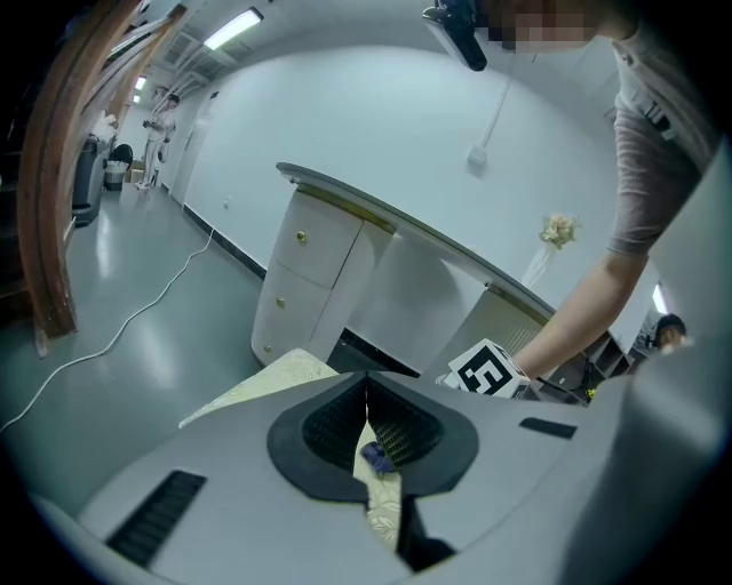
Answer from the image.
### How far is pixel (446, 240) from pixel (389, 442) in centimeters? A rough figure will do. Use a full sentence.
The real-world distance between pixel (446, 240) and pixel (389, 442) is approximately 38 centimetres.

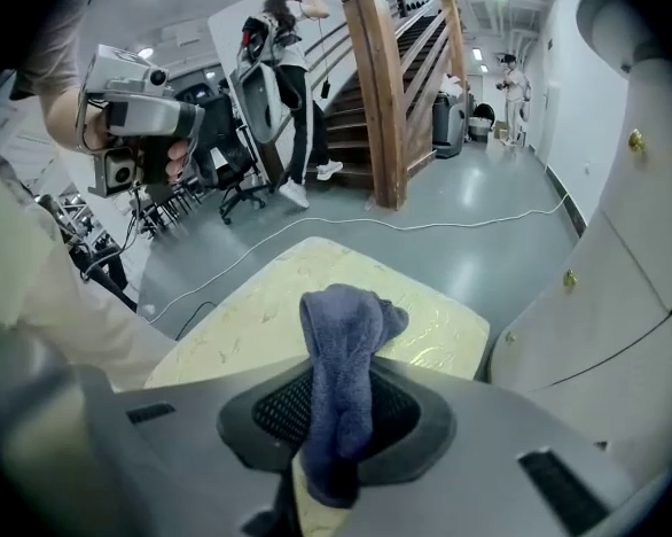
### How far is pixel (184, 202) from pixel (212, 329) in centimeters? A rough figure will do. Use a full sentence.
The real-world distance between pixel (184, 202) and pixel (212, 329) is approximately 410 centimetres.

